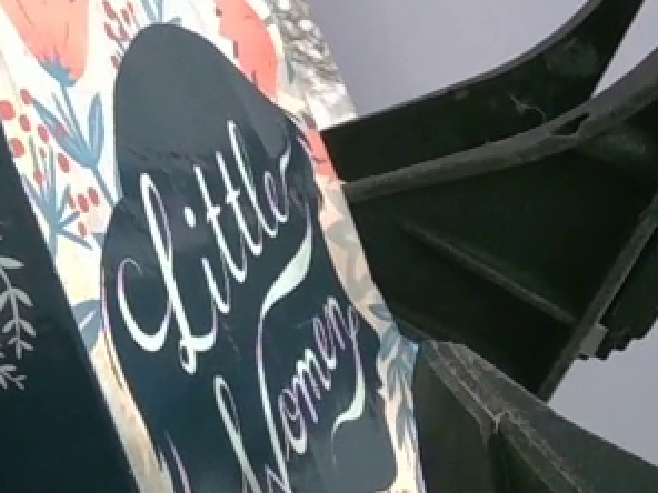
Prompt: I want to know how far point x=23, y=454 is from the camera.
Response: About 4.7 inches.

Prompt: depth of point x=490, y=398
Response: About 4.6 inches.

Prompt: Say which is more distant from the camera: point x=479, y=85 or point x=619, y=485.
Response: Point x=479, y=85.

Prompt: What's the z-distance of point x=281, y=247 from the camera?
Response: About 7.7 inches.

